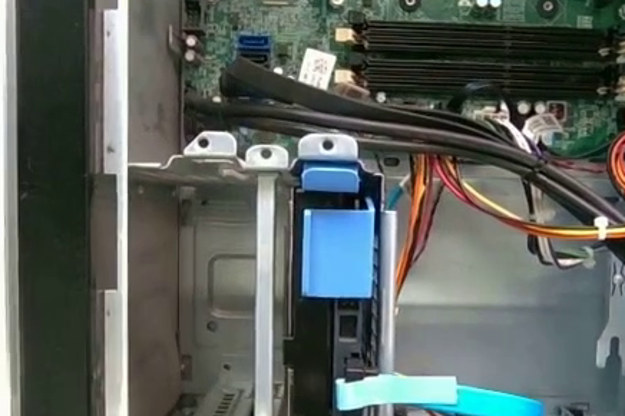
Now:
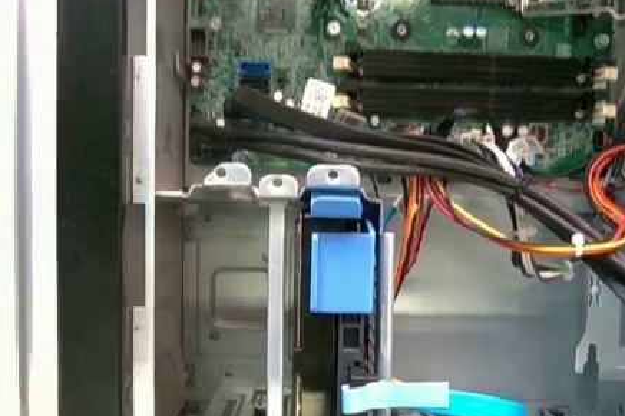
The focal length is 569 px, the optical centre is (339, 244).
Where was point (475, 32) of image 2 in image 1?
[489, 2]
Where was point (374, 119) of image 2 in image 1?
[380, 96]
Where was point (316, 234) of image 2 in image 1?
[308, 210]
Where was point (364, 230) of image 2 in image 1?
[363, 206]
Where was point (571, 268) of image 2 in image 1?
[592, 256]
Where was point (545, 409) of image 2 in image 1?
[562, 407]
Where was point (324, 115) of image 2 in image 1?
[324, 87]
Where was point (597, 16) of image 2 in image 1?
out of view
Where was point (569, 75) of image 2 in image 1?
[591, 48]
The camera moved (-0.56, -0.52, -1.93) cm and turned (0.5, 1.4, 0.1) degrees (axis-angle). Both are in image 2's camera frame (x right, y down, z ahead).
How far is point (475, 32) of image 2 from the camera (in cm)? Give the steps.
Same point in image 1: (489, 2)
Lens distortion: small
With the camera's turn undone = (489, 2) rotated by (-0.5, -1.4, -0.1) degrees = (473, 9)
Parallax in y = 9 - 32 = -23 px
Pixels from centre = 9 - 244 = -235 px
Depth = (focal length × move down - pixels from centre × move ahead) / parallax = (569 × (-0.52) - (-235) × (-1.93)) / (-23) = (-295.88 - 453.55) / (-23) = -749.43 / (-23) = 32.6 cm
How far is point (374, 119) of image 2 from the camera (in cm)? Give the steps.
Same point in image 1: (380, 96)
Lens distortion: small
With the camera's turn undone = (380, 96) rotated by (-0.5, -1.4, -0.1) degrees = (366, 101)
Parallax in y = 101 - 119 = -18 px
Pixels from centre = 101 - 244 = -143 px
Depth = (focal length × move down - pixels from centre × move ahead) / parallax = (569 × (-0.52) - (-143) × (-1.93)) / (-18) = (-295.88 - 275.99) / (-18) = -571.87 / (-18) = 31.8 cm
